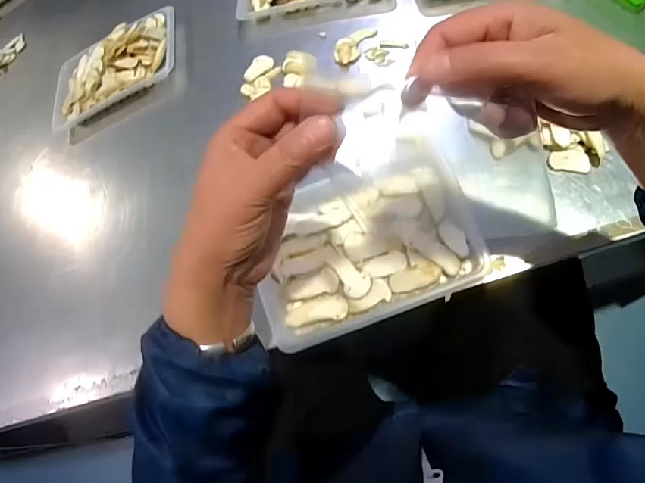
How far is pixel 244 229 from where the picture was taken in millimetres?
263

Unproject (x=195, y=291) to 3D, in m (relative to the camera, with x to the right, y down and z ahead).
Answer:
(-0.079, 0.029, 0.278)

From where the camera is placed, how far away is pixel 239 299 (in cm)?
29.5

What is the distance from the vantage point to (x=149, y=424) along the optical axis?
290 millimetres

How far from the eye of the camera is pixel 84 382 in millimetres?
489

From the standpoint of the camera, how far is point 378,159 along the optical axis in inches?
18.53

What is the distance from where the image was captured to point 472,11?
0.22m

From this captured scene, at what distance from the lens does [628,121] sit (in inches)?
8.42

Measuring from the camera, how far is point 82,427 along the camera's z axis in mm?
1012

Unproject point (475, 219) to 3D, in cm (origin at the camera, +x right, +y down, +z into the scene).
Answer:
(14.1, -2.1, 41.6)

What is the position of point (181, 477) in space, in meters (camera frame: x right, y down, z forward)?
(-0.108, 0.158, 0.287)

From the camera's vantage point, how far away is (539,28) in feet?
0.66
